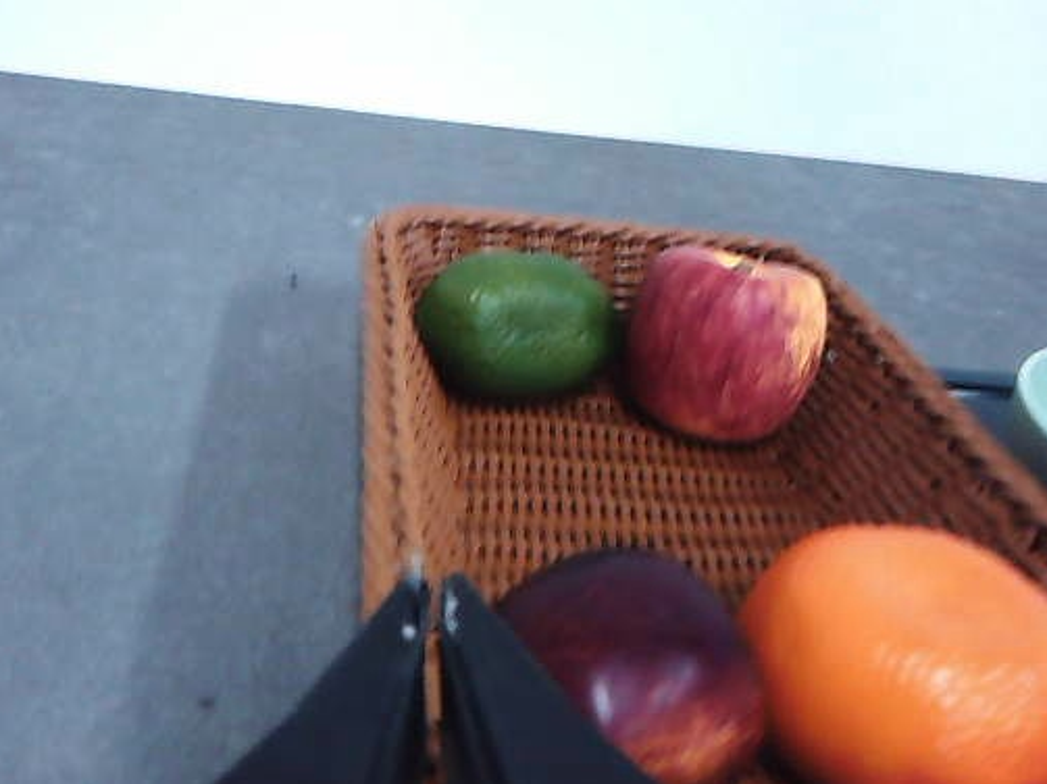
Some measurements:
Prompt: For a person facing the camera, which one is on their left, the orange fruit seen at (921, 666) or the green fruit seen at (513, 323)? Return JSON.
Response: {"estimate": "the orange fruit"}

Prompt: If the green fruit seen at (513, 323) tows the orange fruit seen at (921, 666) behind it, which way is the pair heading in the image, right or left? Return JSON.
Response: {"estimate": "left"}

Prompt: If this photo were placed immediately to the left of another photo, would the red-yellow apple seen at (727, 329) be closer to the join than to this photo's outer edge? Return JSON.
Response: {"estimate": "yes"}

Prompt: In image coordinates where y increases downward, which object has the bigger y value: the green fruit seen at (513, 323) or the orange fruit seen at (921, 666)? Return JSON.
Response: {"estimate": "the orange fruit"}

